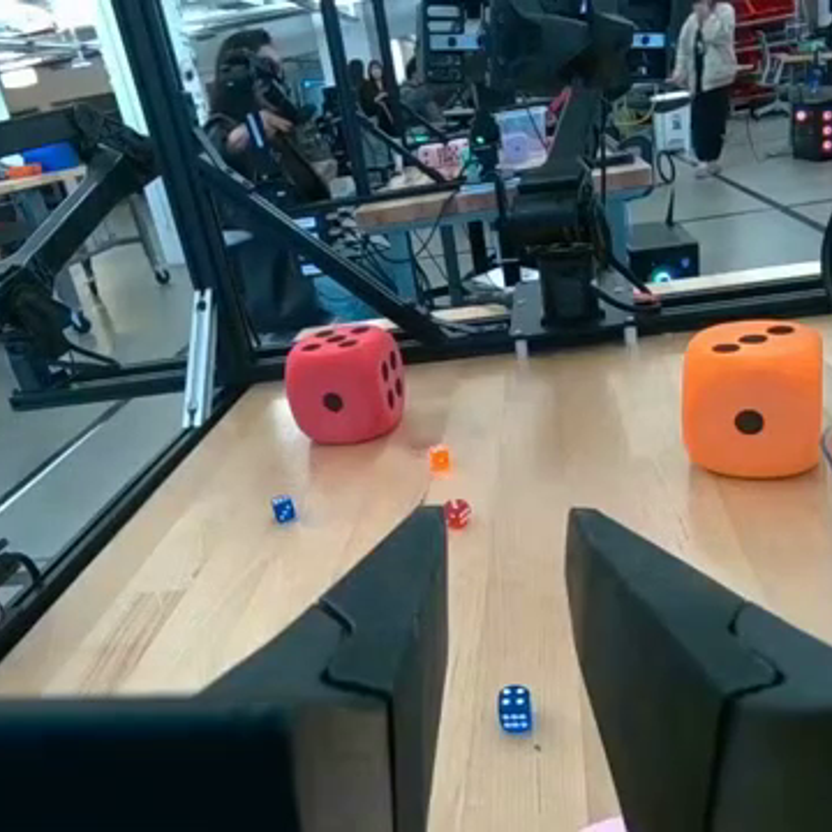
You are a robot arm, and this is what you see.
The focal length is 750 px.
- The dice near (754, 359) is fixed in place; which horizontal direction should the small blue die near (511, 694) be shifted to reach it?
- Right
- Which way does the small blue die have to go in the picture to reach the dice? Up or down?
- Up
